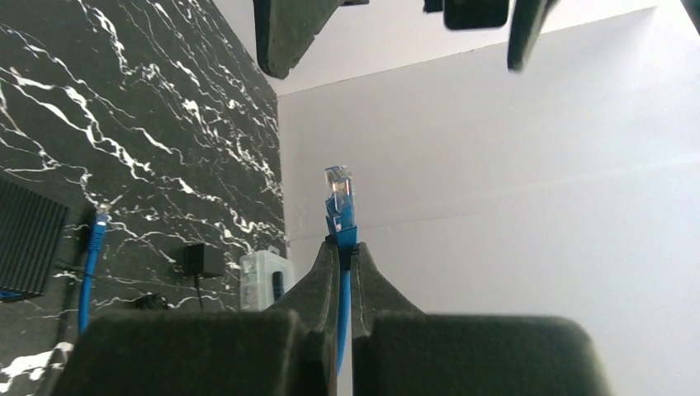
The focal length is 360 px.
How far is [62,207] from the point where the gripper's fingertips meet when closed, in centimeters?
23.3

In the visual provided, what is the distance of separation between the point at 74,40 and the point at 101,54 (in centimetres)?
2.8

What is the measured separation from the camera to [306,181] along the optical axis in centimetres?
83.7

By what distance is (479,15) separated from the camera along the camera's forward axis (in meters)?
0.236

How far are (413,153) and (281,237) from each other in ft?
1.129

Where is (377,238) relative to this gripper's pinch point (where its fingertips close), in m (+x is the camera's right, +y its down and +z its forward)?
(0.059, 0.060, 0.615)

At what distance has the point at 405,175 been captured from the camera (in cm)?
79.3

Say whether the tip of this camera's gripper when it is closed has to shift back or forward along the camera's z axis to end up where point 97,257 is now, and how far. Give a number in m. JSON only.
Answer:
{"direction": "forward", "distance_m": 0.158}

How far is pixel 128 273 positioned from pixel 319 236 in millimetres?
479

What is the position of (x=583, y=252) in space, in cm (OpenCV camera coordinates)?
(44.4, 9.8, 67.7)

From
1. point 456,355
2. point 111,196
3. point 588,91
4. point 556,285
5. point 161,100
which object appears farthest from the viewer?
point 588,91

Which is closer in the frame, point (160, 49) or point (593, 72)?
point (160, 49)

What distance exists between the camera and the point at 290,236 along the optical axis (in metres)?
0.807

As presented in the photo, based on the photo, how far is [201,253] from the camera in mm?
424

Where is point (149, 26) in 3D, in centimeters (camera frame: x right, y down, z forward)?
(-25.0, -21.8, 44.0)

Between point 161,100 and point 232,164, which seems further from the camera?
point 232,164

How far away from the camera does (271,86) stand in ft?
2.897

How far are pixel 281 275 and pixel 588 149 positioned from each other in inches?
25.98

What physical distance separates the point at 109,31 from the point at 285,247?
505mm

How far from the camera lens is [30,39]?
284mm

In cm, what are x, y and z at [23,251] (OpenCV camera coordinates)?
(-21.0, 3.2, 22.7)

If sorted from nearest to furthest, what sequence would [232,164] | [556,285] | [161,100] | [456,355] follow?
1. [456,355]
2. [161,100]
3. [232,164]
4. [556,285]

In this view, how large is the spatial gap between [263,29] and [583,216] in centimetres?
74.6

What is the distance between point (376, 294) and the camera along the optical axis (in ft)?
0.288

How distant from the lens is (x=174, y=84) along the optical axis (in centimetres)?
47.1

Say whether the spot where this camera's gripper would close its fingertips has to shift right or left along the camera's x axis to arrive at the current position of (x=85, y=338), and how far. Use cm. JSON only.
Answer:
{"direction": "left", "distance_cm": 2.2}
